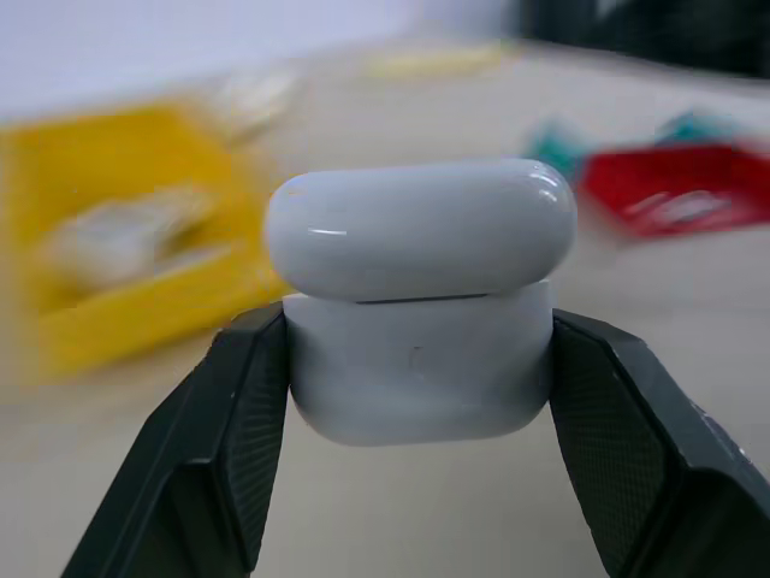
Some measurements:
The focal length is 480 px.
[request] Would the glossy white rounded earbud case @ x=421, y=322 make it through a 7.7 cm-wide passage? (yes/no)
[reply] Yes.
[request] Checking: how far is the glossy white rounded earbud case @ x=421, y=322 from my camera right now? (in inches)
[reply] 3.3 in.
